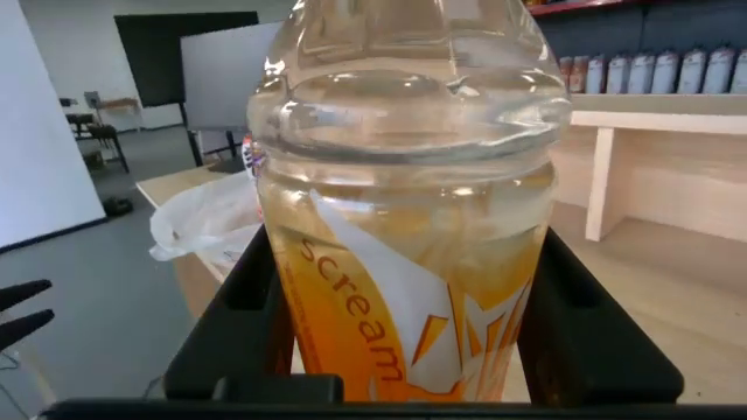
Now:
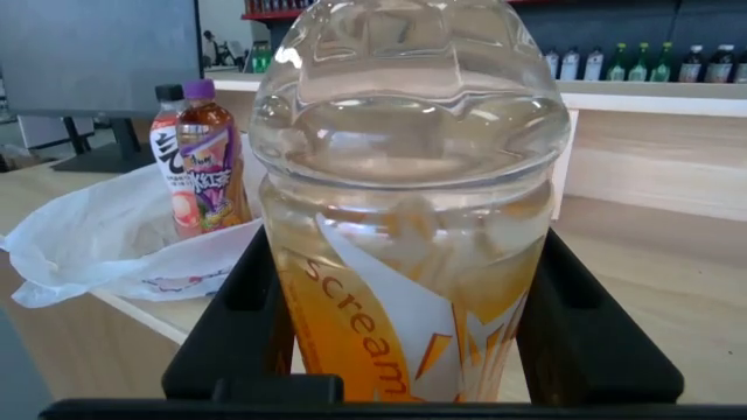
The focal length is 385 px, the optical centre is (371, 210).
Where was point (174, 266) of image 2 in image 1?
[238, 243]
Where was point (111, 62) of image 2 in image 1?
[249, 90]
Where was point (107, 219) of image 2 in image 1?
[217, 208]
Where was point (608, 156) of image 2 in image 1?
[662, 175]
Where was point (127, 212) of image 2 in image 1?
[231, 204]
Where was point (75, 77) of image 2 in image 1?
[227, 102]
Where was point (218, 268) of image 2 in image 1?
hidden
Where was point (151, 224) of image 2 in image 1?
[248, 214]
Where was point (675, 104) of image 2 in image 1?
[704, 120]
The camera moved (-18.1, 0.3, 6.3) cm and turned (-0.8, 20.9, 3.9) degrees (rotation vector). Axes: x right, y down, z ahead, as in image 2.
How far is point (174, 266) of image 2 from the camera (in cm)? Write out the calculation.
In image 1: (238, 243)
Lens distortion: small
Without the rotation = (238, 243) rotated by (0.8, -20.9, -3.9) degrees = (52, 261)
Disparity in x = 52 - 174 = -122 px
Pixels from centre = 52 - 371 = -319 px
Depth = (focal length · move right - pixels from centre · move ahead) / disparity = (385 · (-18.1) - (-319) · 6.3) / (-122) = (-6968.5 - (-2009.7)) / (-122) = -4958.8 / (-122) = 40.6 cm
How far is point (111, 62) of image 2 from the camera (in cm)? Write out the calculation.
In image 1: (249, 90)
Lens distortion: small
Without the rotation = (249, 90) rotated by (0.8, -20.9, -3.9) degrees = (53, 73)
Disparity in x = 53 - 111 = -58 px
Pixels from centre = 53 - 371 = -318 px
Depth = (focal length · move right - pixels from centre · move ahead) / disparity = (385 · (-18.1) - (-318) · 6.3) / (-58) = (-6968.5 - (-2003.4)) / (-58) = -4965.1 / (-58) = 85.6 cm
